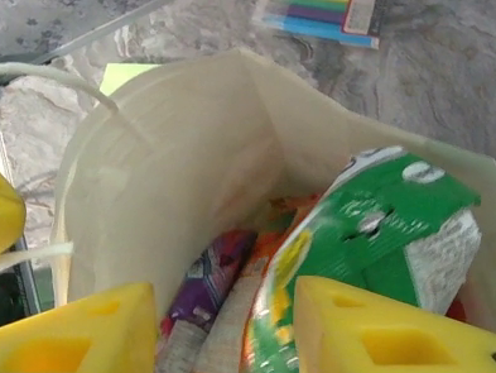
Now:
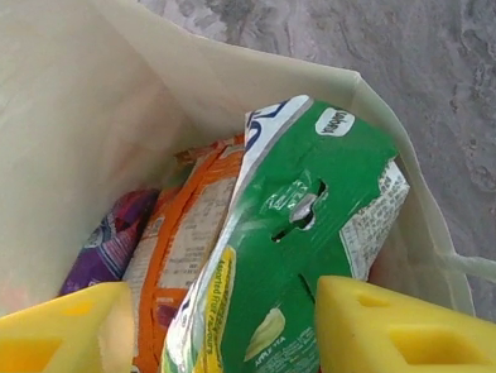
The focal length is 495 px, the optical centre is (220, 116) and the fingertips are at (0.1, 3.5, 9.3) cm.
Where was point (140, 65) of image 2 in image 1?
[265, 121]
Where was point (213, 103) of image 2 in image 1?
[319, 158]
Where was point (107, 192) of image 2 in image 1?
[211, 228]
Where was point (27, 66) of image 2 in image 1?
[180, 115]
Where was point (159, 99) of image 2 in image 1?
[270, 150]
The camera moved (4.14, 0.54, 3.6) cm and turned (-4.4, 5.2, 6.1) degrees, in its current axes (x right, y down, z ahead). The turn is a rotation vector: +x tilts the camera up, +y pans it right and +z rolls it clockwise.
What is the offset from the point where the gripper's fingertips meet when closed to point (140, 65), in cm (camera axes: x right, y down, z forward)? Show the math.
In image 1: (265, 121)
Lens distortion: small
Without the rotation = (265, 121) rotated by (4.4, -5.2, -6.1) degrees = (218, 81)
Parallax in x = 218 - 140 = 78 px
Pixels from centre = 218 - 220 = -2 px
Depth = (focal length * move right - pixels from centre * move ahead) / parallax = (495 * 4.14 - (-2) * 3.6) / 78 = (2049.3 - (-7.2)) / 78 = 2056.5 / 78 = 26.4 cm
Right of the camera = (x - centre x) * depth / focal length = (140 - 220) * 26.4 / 495 = -4.3 cm
Down from the camera = (y - centre y) * depth / focal length = (65 - 116) * 26.4 / 495 = -2.7 cm
Offset = (right, down, depth) - fingertips = (-4.3, -2.7, 26.4) - (0.1, 3.5, 9.3) = (-4.4, -6.2, 17.1) cm
Between the fingers? no
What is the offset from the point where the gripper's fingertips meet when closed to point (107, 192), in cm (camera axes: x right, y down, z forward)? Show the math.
In image 1: (211, 228)
Lens distortion: small
Without the rotation = (211, 228) rotated by (4.4, -5.2, -6.1) degrees = (176, 192)
Parallax in x = 176 - 107 = 69 px
Pixels from centre = 176 - 220 = -44 px
Depth = (focal length * move right - pixels from centre * move ahead) / parallax = (495 * 4.14 - (-44) * 3.6) / 69 = (2049.3 - (-158.4)) / 69 = 2207.7 / 69 = 32.0 cm
Right of the camera = (x - centre x) * depth / focal length = (107 - 220) * 32.0 / 495 = -7.3 cm
Down from the camera = (y - centre y) * depth / focal length = (192 - 116) * 32.0 / 495 = 4.9 cm
Offset = (right, down, depth) - fingertips = (-7.3, 4.9, 32.0) - (0.1, 3.5, 9.3) = (-7.4, 1.4, 22.7) cm
Between the fingers? no
